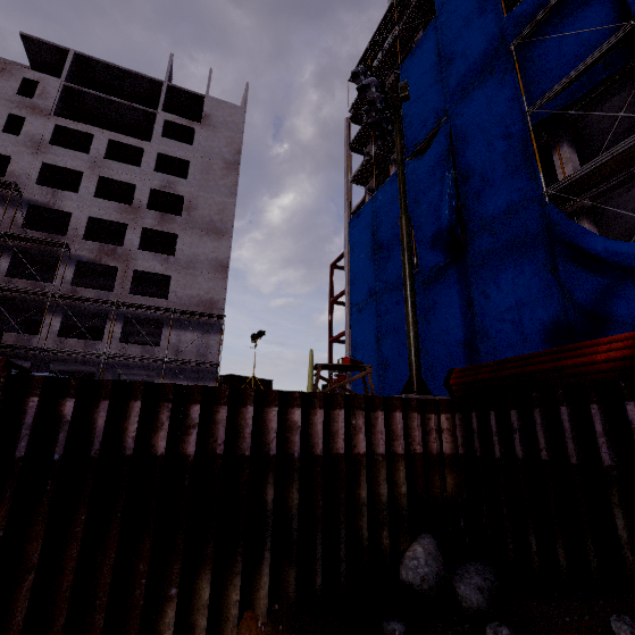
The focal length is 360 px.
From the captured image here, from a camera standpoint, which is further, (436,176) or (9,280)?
(9,280)

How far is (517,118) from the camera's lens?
15.2m

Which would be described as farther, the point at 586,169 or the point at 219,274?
the point at 219,274

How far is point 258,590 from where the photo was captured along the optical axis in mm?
6488

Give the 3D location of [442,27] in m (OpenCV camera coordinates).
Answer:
(7.54, -17.43, 21.19)

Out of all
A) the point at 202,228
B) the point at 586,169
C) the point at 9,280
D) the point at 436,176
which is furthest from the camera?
the point at 202,228

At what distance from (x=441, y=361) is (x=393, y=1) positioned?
29528 mm

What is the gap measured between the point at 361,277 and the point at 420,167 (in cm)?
864

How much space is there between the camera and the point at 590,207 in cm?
1400

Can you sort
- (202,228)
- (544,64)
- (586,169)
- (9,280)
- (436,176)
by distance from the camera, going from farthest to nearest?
(202,228), (9,280), (436,176), (544,64), (586,169)

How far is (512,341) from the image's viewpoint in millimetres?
14181

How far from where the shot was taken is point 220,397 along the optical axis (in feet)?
23.2

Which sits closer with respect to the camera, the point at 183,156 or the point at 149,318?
the point at 149,318

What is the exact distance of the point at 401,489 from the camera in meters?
7.99

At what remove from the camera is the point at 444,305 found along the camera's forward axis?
18045 millimetres

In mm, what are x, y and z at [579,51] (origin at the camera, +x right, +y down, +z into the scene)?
(10089, -10213, 13474)

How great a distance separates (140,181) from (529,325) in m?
32.7

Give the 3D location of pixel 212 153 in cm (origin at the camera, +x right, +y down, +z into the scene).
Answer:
(-1033, -1632, 3583)

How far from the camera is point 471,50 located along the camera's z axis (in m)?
18.5

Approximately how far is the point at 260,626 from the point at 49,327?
90.6 feet

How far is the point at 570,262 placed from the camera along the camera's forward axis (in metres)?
12.5

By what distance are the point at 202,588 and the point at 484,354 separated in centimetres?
1322

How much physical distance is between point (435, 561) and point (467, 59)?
22494 millimetres
